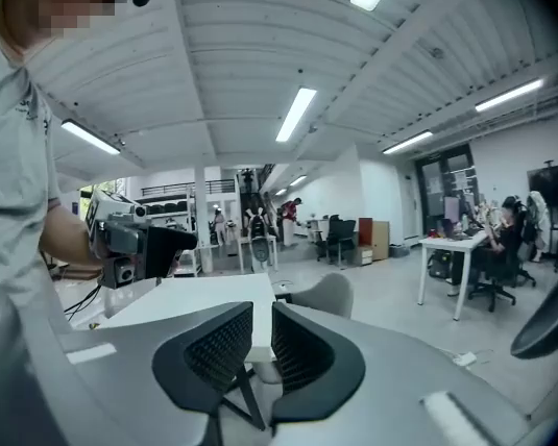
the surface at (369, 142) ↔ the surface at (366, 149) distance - 0.22 meters
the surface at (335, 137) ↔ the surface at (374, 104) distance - 1.21 meters
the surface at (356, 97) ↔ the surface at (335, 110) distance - 0.46 meters
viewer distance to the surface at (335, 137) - 3.28 meters
